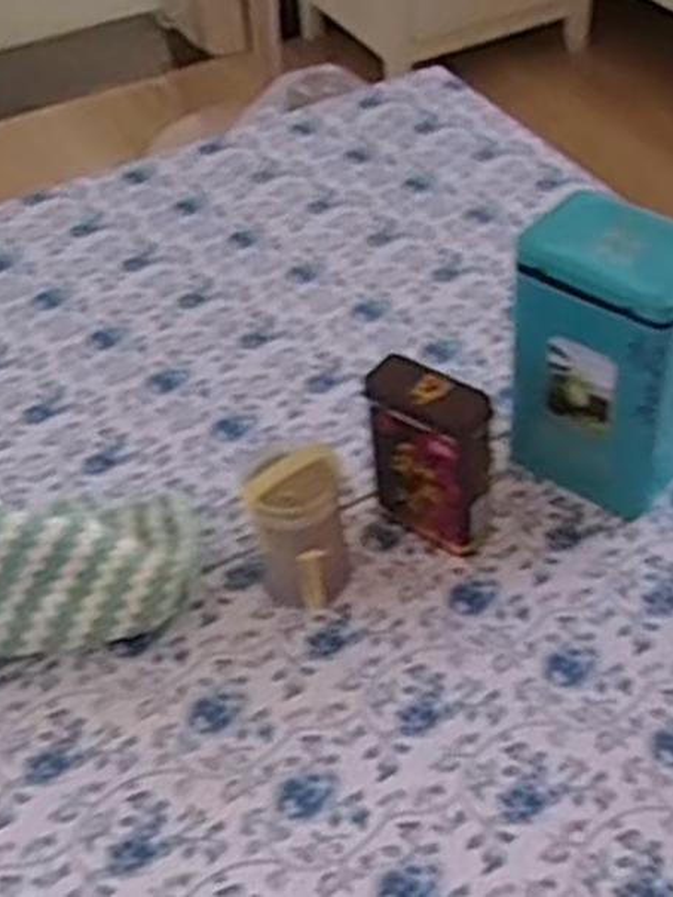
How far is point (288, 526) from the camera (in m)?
0.528
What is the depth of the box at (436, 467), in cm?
56.9
